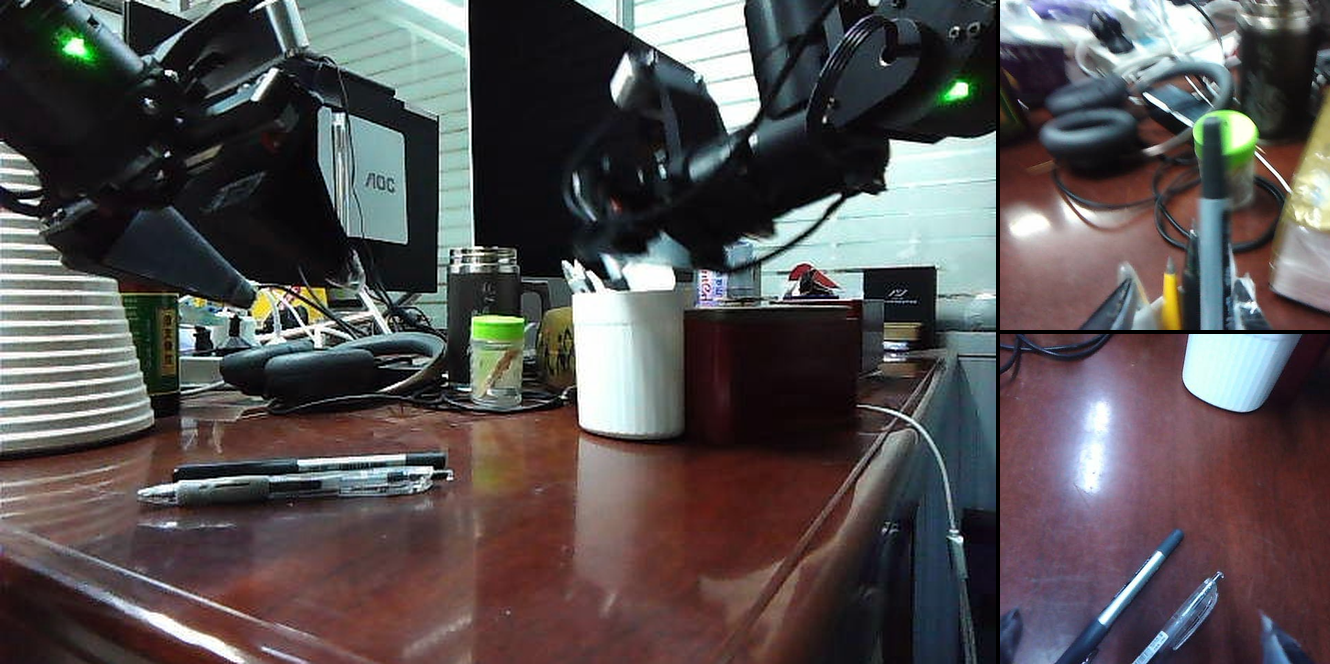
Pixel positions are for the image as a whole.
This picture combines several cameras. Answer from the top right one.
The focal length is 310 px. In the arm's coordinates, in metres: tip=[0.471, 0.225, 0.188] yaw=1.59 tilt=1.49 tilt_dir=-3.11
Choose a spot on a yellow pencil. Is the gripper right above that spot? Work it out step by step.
Yellow pencil: pixel (1169, 295)
Spot straight below the gripper: (1193, 328)
Gap right in the picture ~ -0.009 m
Gap up in the picture ~ 0.008 m
Picture right, in the arm's axes = (cos(yaw), sin(yaw)) = (cos(1.59), sin(1.59)) = (-0.019, 1.000)
Picture up, in the arm's axes = (-sin(yaw), cos(yaw)) = (-1.000, -0.019)
Move = gap right * picture right + gap up * picture up = -0.009 * (-0.019, 1.000) + 0.008 * (-1.000, -0.019) = (-0.008, -0.009) m
Target = tip + move = (0.471, 0.225) + (-0.008, -0.009) = (0.463, 0.216) m
Length of the move = sqrt((-0.008)**2 + (-0.009)**2) = 0.012 m
Lined up (within 0.02 m)? 0.012 < 0.02, so yes
